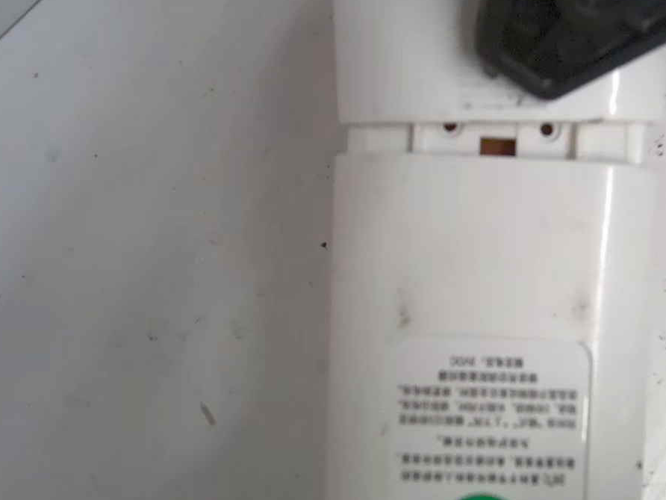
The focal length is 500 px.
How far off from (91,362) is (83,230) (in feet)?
0.146

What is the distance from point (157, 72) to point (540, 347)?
18.0 centimetres

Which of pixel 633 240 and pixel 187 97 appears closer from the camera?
pixel 633 240

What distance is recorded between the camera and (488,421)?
7.5 cm

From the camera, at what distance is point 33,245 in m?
0.221

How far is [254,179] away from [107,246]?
59mm

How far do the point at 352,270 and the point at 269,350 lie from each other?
108mm

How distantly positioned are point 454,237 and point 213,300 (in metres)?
0.132

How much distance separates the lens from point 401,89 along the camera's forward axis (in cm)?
7.9

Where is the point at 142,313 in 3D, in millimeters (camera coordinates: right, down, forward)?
(-63, 21, 203)

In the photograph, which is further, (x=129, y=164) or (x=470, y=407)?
(x=129, y=164)

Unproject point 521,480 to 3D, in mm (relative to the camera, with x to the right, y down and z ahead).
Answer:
(29, 34, 73)

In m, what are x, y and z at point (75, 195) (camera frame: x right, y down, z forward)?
(-0.088, -0.018, 0.217)

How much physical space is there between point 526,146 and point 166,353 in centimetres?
15.8

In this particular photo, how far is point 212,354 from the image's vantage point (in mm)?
192

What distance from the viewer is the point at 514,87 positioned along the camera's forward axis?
0.073 metres

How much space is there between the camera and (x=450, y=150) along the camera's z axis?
0.079 meters

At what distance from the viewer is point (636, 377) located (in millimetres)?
71

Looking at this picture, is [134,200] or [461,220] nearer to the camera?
[461,220]

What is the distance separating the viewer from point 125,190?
21.0cm

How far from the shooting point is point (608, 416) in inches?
2.76
